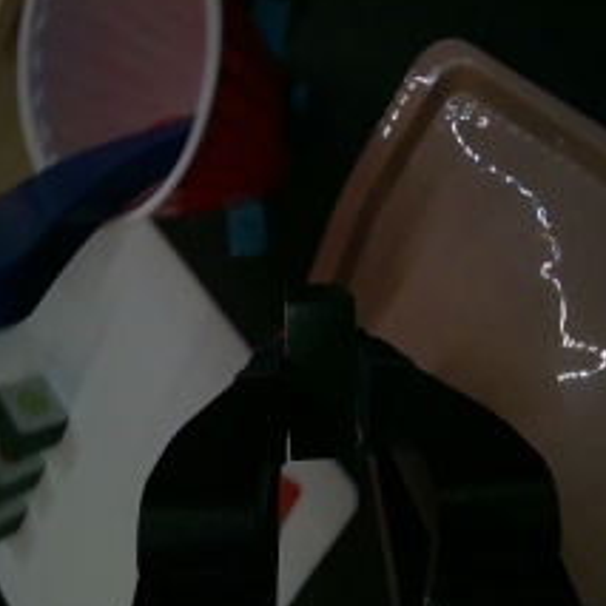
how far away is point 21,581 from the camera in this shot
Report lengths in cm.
I'd estimate 34.9 cm.

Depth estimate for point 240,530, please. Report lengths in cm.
About 7.0 cm.

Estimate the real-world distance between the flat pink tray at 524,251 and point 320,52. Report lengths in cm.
12.2 cm or so.

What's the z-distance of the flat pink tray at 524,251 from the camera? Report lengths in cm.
About 19.4 cm from the camera.

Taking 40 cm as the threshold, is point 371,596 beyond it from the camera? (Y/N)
N

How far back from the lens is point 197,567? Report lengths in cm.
It's roughly 7.0 cm from the lens.

